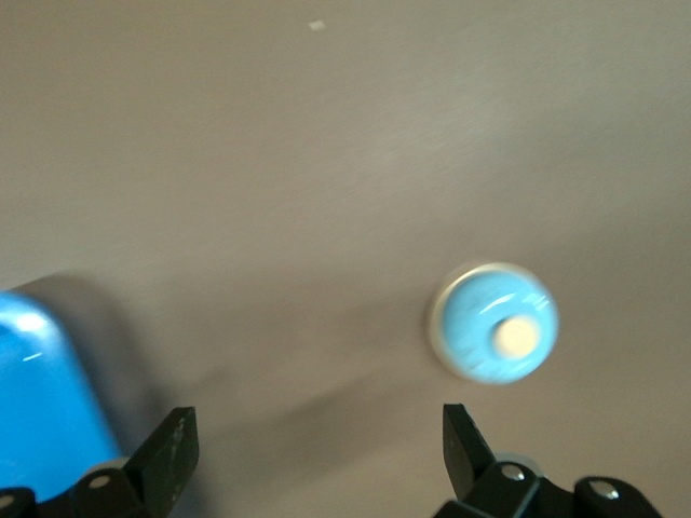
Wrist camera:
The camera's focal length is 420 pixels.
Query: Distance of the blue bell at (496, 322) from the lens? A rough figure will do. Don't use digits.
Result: Twenty centimetres
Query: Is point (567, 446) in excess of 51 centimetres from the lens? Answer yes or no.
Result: No
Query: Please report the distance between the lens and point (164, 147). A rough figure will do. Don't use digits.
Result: Twenty-three centimetres
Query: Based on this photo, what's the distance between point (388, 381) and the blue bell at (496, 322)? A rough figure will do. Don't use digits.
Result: Seven centimetres
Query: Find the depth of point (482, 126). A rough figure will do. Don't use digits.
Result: Twenty-three centimetres
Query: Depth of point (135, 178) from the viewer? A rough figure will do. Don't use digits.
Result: Twenty-three centimetres
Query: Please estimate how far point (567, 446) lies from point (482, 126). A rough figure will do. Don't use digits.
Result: Twenty centimetres
